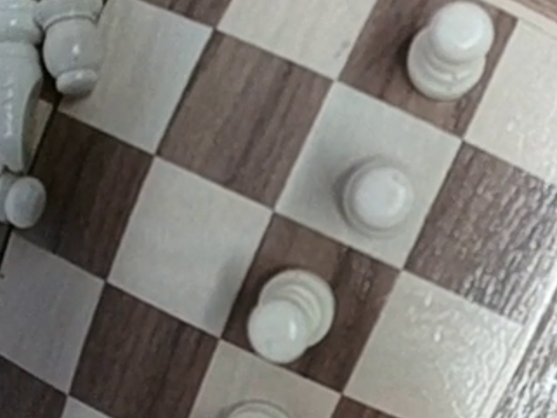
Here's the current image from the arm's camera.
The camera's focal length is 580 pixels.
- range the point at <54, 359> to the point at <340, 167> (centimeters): 8.2
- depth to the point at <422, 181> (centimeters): 11.9
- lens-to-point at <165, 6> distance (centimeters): 12.8
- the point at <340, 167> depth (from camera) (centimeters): 12.2
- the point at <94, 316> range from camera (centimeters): 13.1
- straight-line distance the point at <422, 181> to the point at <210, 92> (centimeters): 4.9
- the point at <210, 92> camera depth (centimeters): 12.6
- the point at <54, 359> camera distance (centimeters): 13.3
